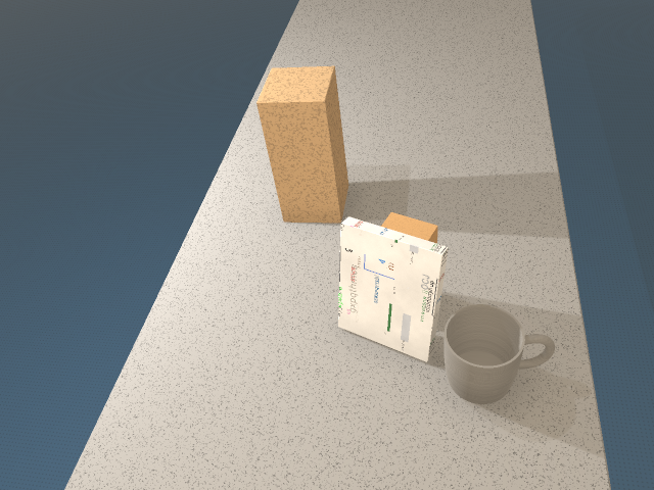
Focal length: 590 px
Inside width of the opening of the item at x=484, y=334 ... 77 millimetres
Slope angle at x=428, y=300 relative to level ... 76 degrees
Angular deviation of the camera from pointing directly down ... 46 degrees
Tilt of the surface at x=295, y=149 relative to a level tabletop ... 90 degrees
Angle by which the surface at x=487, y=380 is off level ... 89 degrees
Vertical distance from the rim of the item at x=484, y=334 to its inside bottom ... 76 millimetres
